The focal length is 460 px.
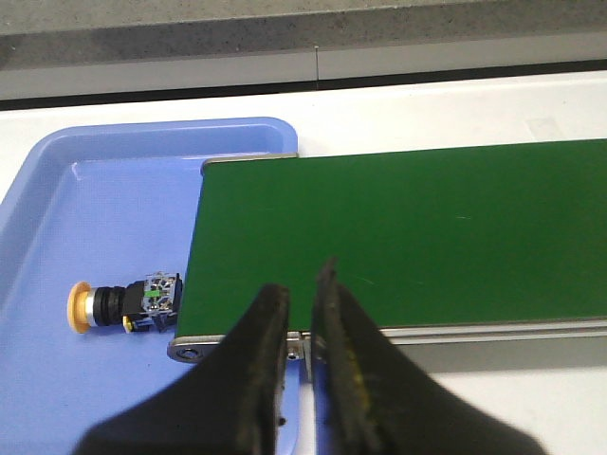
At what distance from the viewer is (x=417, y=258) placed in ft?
1.00

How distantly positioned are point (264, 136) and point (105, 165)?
16.5 centimetres

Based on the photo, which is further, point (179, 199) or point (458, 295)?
point (179, 199)

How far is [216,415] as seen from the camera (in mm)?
60

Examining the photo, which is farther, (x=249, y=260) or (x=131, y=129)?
(x=131, y=129)

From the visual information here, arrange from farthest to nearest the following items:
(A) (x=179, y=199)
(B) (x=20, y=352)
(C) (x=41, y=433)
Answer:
(A) (x=179, y=199) > (B) (x=20, y=352) > (C) (x=41, y=433)

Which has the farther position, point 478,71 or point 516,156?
point 478,71

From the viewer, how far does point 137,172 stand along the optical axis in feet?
1.53

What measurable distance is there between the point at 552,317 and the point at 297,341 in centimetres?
14.9

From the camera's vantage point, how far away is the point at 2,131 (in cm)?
52.6

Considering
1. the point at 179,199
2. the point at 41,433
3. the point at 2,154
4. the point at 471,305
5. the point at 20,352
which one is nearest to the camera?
the point at 471,305

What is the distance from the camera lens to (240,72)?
526mm

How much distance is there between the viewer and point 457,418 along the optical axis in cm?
6.2

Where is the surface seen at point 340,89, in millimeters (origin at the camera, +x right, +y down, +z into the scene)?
(42, -136, 543)

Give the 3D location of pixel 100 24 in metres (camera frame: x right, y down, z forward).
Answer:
(-0.208, -0.185, 0.477)

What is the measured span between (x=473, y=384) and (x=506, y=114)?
28.9 cm

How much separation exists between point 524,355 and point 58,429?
12.63 inches

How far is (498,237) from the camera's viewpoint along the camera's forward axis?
1.018 feet

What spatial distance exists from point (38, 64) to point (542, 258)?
52.1 centimetres

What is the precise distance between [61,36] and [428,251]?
426 mm

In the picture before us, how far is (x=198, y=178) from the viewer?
1.487 feet

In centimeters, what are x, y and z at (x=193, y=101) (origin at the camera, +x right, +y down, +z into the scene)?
(-12.8, -12.1, 54.0)

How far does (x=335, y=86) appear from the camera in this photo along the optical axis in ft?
1.78
